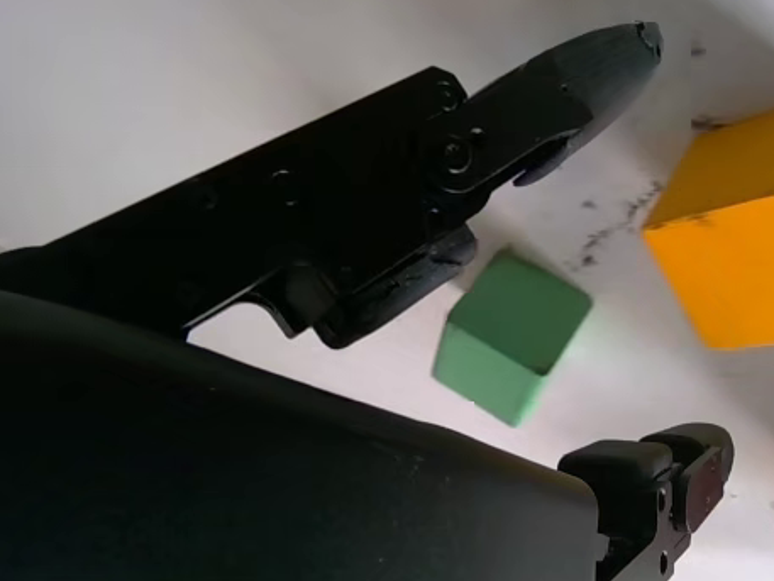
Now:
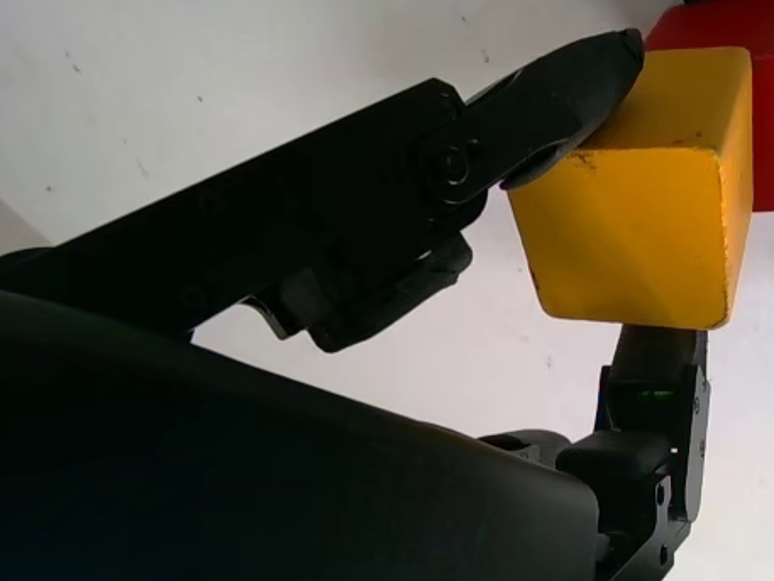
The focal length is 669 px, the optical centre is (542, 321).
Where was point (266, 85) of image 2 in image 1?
[487, 436]
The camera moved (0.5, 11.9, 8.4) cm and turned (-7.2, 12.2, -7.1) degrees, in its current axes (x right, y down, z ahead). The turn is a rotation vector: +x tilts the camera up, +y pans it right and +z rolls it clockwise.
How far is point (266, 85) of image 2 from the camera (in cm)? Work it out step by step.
Same point in image 1: (487, 436)
Lens distortion: small
Without the rotation = (487, 436) rotated by (7.2, -12.2, 7.1) degrees = (331, 337)
Shift in y = 337 - 85 = 252 px
Pixels from centre = 337 - 321 = 16 px
Depth = (focal length * move down - pixels from centre * move ahead) / shift = (669 * 11.9 - 16 * 8.4) / 252 = (7961.1 - 134.4) / 252 = 7826.7 / 252 = 31.1 cm
